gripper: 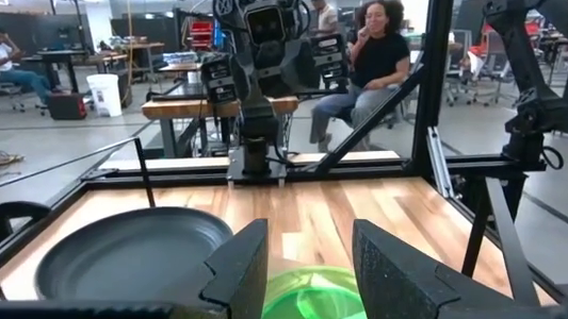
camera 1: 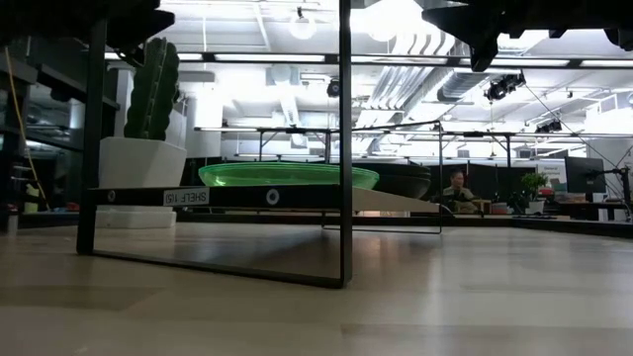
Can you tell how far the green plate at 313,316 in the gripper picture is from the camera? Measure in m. The scene depth at the green plate at 313,316 in the gripper picture is 0.334 m.
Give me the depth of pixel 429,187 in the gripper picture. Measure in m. Pixel 429,187 in the gripper picture lies at roughly 0.748 m from the camera.
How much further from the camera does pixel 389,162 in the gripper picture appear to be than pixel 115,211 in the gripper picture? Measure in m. Compared with pixel 115,211 in the gripper picture, pixel 389,162 in the gripper picture is farther from the lens by 0.180 m.
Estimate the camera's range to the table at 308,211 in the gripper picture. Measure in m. The distance from the camera to the table at 308,211 in the gripper picture is 0.654 m.
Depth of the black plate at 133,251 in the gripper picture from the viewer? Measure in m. The distance between the lens and the black plate at 133,251 in the gripper picture is 0.434 m.
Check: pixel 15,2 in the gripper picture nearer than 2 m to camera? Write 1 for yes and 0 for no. 0
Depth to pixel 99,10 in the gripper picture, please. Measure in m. The estimated depth of pixel 99,10 in the gripper picture from the camera is 4.668 m.
